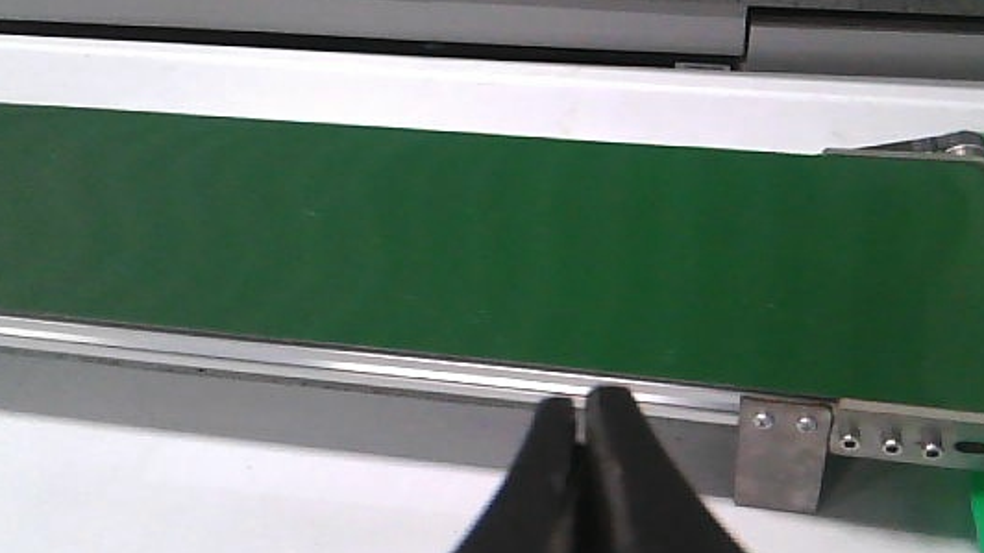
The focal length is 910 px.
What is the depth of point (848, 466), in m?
0.396
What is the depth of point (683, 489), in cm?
8.7
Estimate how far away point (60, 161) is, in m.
0.471
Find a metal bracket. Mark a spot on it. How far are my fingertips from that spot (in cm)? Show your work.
Where the fingertips would meet: at (598, 463), depth: about 11.7 cm
Metal bracket: at (779, 430), depth: about 34.7 cm
Forward = object depth - fingertip depth = 34.7 - 11.7 = 23.0 cm
Right of the fingertips: about 7.5 cm
Down from the fingertips: about 5.0 cm
Straight-line distance = sqrt(forward^2 + right^2 + down^2) = sqrt(23.0^2 + 7.5^2 + 5.0^2) = 24.7 cm
